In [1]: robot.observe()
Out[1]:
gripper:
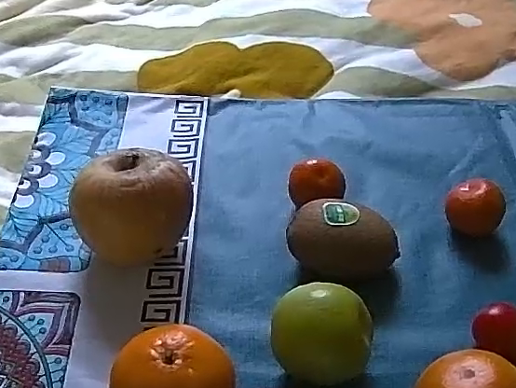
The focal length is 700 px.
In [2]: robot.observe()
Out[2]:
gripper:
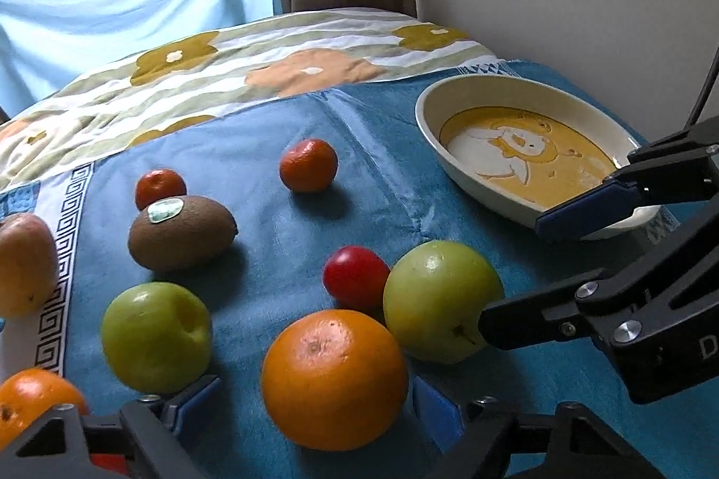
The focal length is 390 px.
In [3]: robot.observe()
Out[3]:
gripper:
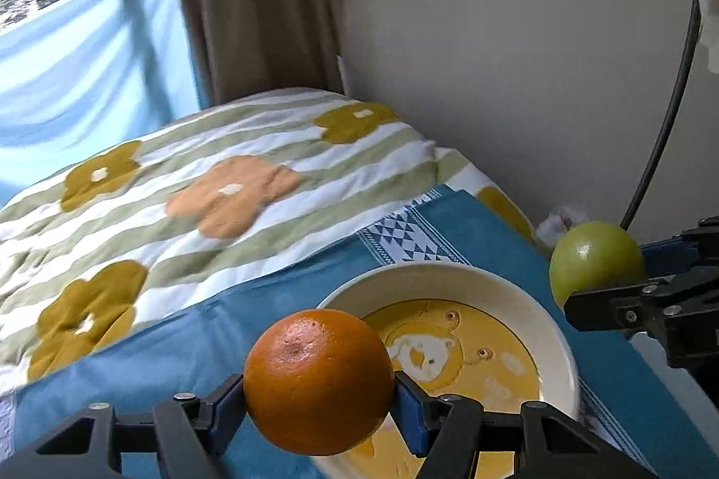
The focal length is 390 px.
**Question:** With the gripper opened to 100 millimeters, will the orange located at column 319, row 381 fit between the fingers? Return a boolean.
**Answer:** True

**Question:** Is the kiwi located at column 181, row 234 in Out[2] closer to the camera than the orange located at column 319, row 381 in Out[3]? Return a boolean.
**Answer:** False

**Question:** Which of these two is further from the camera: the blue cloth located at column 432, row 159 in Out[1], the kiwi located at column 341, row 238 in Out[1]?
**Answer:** The blue cloth

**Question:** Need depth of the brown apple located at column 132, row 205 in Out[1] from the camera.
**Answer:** Approx. 387 millimeters

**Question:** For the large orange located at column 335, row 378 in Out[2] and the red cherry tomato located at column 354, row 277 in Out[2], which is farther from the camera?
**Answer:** The red cherry tomato

